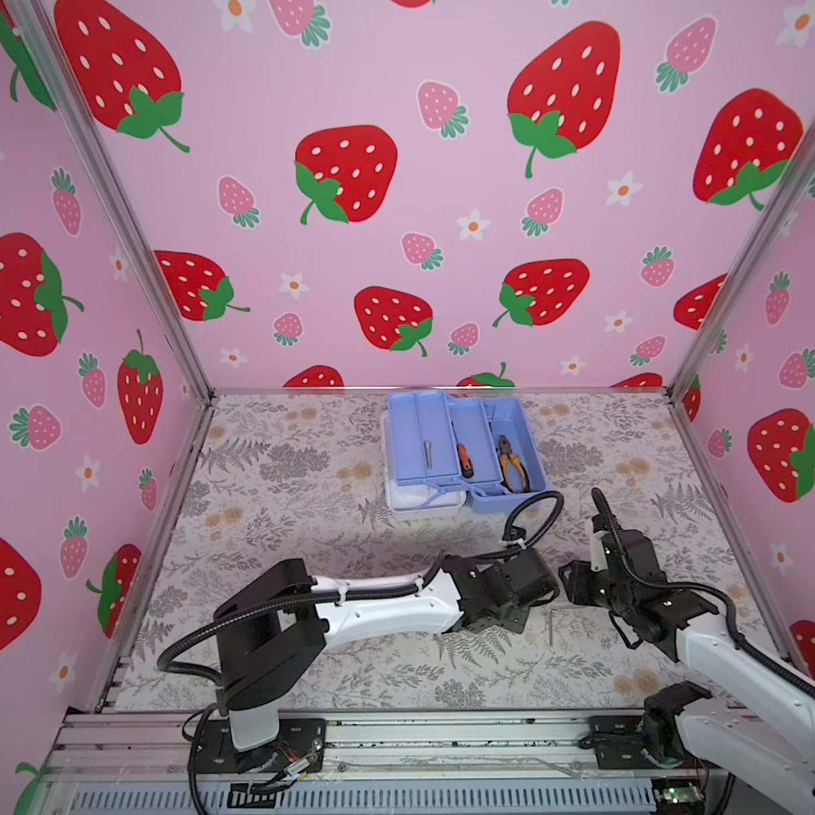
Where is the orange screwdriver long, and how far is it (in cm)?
(464, 457), 100.2 cm
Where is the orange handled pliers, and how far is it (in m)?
(508, 456), 1.091 m
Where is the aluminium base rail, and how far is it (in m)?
(123, 764), 0.743 m
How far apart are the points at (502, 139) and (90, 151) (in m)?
0.680
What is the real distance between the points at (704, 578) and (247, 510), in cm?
90.4
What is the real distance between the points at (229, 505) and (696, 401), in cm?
111.6
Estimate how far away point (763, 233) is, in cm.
93.7
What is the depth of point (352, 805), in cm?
71.2
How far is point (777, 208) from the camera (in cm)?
89.9
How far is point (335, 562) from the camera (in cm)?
95.5
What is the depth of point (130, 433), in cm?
96.5
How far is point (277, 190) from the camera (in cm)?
90.7
